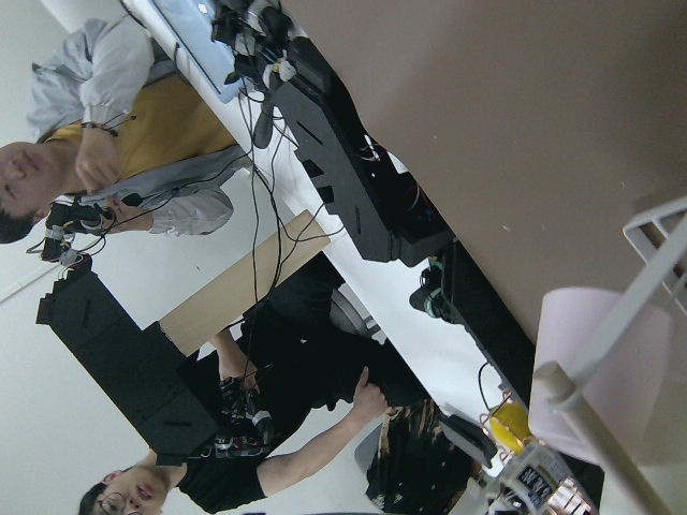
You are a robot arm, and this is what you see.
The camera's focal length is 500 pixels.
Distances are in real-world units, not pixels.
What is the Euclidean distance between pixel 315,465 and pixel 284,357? About 31.9 centimeters apart.
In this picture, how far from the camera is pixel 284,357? It's 150.0 centimeters away.
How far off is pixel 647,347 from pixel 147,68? It's about 110.4 centimeters.
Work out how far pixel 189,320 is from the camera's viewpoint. It's about 97.9 centimeters away.
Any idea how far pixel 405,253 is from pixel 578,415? It comes to 38.6 centimeters.
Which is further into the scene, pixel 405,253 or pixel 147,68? Pixel 147,68.
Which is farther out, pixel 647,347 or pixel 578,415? My answer is pixel 647,347.
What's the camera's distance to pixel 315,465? The depth is 134.2 centimeters.
